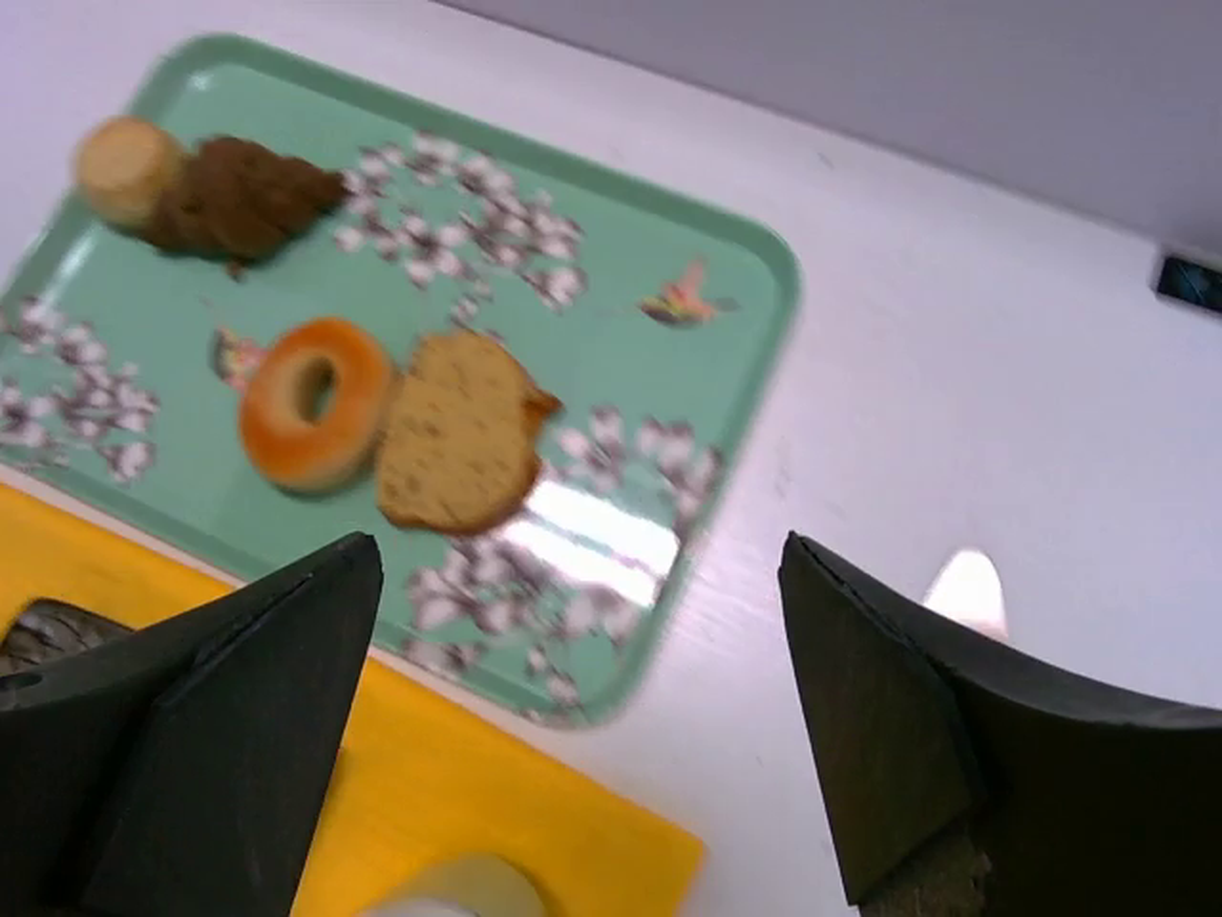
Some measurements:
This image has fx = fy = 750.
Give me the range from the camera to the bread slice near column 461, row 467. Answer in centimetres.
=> Roughly 40.2cm.
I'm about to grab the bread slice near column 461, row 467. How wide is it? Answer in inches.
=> Just about 3.4in.
